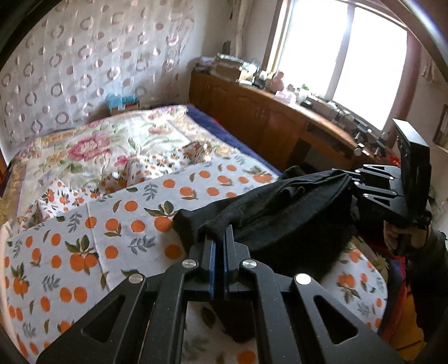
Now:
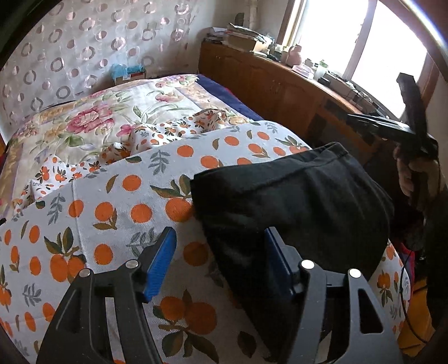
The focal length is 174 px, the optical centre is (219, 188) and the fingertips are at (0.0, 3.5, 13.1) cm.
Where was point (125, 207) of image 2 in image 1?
[126, 222]
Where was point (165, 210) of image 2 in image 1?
[154, 224]
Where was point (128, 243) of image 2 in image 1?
[129, 245]
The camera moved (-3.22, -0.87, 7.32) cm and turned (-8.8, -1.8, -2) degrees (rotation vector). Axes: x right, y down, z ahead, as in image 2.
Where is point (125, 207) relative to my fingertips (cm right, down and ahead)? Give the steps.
Same point in image 1: (126, 222)
Lens distortion: too large to triangulate
Depth: about 14.3 cm
Right of the camera: about -8.7 cm
Down from the camera: about 1.7 cm
From the fingertips = (right, down, depth) - fingertips = (-8.7, 1.7, 14.3) - (0.0, 3.5, 13.1) = (-8.7, -1.8, 1.2) cm
If I closed now, would that point be between the fingertips? no
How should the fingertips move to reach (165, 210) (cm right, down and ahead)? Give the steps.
Same point in image 1: (154, 224)
Lens distortion: too large to triangulate
Depth: about 15.0 cm
Right of the camera: about -4.9 cm
Down from the camera: about 2.0 cm
From the fingertips = (right, down, depth) - fingertips = (-4.9, 2.0, 15.0) - (0.0, 3.5, 13.1) = (-4.9, -1.5, 1.9) cm
If I closed now, would that point be between the fingertips? no
